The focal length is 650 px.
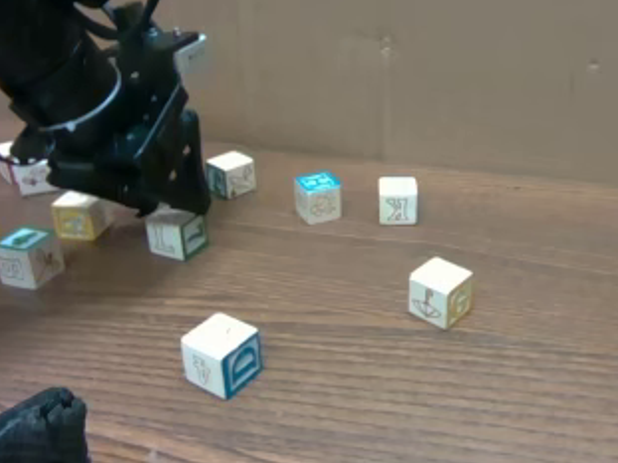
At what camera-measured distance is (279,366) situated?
0.389 meters

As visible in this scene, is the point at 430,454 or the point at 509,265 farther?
the point at 509,265

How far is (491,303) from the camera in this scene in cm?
42.7

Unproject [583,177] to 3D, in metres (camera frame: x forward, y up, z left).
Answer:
(0.583, 0.051, -0.262)

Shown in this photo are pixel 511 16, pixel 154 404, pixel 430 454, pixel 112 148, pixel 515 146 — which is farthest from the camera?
pixel 515 146

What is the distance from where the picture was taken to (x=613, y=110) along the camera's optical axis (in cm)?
54.4

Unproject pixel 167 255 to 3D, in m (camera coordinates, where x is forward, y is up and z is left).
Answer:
(0.504, -0.017, 0.101)

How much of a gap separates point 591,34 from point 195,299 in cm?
39.1

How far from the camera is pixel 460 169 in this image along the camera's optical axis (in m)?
0.619

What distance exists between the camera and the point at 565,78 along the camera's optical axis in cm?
54.7

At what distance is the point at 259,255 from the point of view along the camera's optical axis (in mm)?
499

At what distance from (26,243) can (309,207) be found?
198 millimetres

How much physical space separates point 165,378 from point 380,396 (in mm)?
122

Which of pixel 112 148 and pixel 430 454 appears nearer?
pixel 430 454

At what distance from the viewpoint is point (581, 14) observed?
0.519 meters

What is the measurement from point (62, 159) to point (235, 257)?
137 millimetres

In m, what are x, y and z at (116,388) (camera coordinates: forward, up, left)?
(0.385, -0.086, 0.103)

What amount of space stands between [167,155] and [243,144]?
0.279 metres

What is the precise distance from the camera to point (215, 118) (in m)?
0.702

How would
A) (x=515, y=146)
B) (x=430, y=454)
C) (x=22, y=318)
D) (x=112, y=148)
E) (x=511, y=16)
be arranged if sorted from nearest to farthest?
(x=430, y=454) < (x=112, y=148) < (x=22, y=318) < (x=511, y=16) < (x=515, y=146)

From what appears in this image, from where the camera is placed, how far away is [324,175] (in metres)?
0.541

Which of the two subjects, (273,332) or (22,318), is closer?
(273,332)
